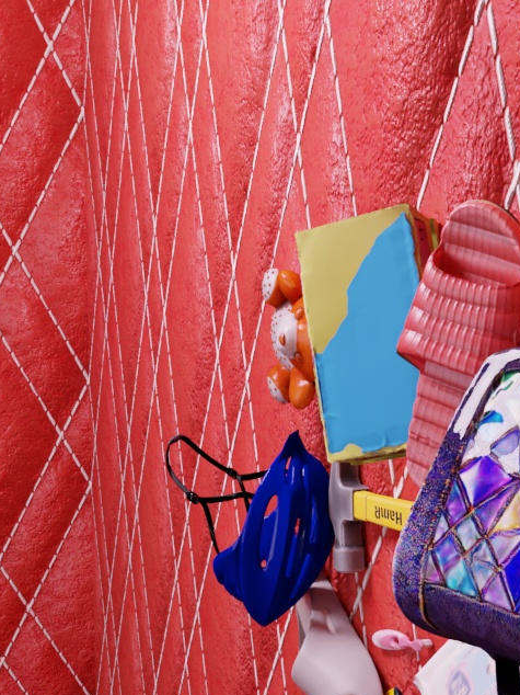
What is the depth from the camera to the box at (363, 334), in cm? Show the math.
Edges: (363, 213), (398, 456)
Real size across the line of sight ~ 22.4 cm
Size in the image = sqrt((398 - 363)**2 + (456 - 213)**2) = 246 px
Focal length ~ 1000 px
Depth = focal length * real size / size in the image = 1000 * 22.4 / 246 = 91.1 cm
